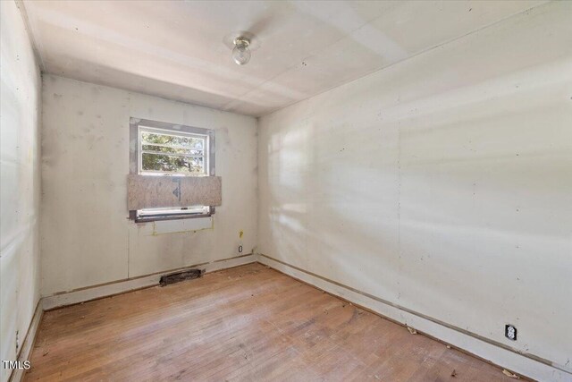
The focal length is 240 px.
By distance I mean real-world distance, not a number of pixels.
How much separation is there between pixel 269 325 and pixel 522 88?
2864 millimetres

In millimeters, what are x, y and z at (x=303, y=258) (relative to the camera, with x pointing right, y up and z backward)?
(251, -966, -3521)

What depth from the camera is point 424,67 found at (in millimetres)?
2266

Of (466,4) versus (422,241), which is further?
(422,241)

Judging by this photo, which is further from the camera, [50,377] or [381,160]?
[381,160]

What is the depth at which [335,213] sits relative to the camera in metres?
3.06

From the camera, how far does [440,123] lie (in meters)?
2.17

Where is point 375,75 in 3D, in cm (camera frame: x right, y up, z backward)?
(97, 124, -263)

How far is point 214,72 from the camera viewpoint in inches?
104

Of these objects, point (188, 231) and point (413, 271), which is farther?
point (188, 231)

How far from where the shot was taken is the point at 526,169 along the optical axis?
1.76 meters

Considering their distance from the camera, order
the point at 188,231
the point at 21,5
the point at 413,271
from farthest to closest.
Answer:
the point at 188,231 → the point at 413,271 → the point at 21,5

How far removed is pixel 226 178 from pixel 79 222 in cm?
194

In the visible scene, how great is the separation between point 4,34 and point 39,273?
2333 millimetres

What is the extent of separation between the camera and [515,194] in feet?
5.90

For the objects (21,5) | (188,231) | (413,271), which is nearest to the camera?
(21,5)

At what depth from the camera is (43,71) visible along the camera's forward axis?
2596 millimetres

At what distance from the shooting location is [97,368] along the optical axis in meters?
1.82

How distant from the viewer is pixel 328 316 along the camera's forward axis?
2584 mm

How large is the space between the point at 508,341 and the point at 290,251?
2.49 m

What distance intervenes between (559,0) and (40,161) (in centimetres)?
462

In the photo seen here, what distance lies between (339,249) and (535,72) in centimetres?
230

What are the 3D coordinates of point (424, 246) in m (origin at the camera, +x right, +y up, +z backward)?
(1.28, -0.51, -2.26)
